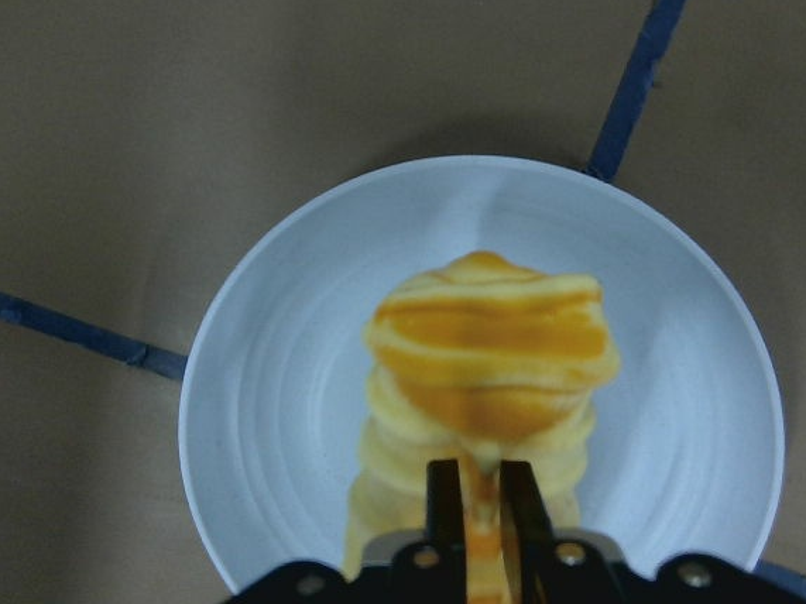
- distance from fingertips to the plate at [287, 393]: 4 inches
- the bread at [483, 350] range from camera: 6 inches
